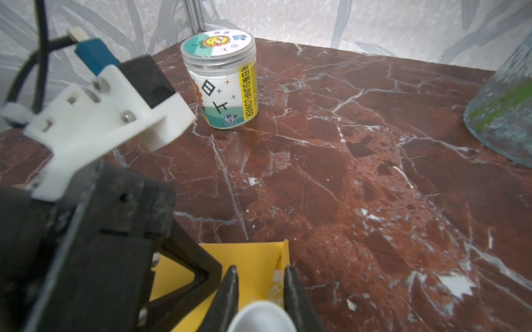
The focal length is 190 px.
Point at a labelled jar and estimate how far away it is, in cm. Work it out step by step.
Position in the image: (222, 80)
Endpoints: (193, 83), (255, 74)
Size in pixels = √((255 - 193)² + (83 - 74)²) = 63 px
Real size ≈ 7.3 cm
Depth = focal length × real size / size in pixels = 190 × 7.3 / 63 = 22.0 cm
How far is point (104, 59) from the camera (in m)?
0.10
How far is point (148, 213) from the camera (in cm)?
6.3
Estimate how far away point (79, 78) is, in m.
0.36
